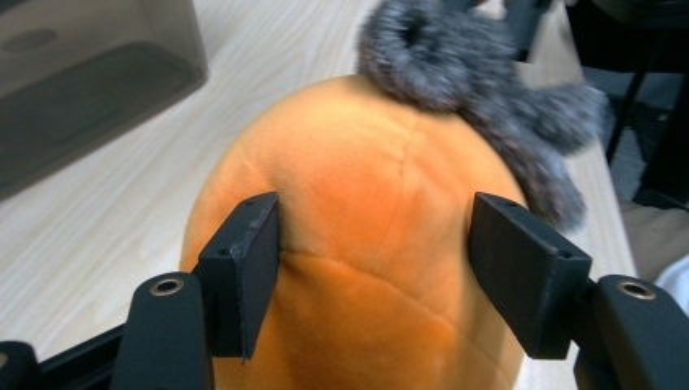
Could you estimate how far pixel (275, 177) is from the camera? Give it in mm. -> 99 mm
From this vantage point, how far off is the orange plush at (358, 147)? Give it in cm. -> 10 cm
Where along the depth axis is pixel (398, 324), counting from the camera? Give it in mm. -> 90 mm
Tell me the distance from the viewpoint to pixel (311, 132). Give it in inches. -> 4 in
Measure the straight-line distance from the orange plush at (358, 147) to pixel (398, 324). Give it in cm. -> 5 cm
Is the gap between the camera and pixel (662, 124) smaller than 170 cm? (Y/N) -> Y
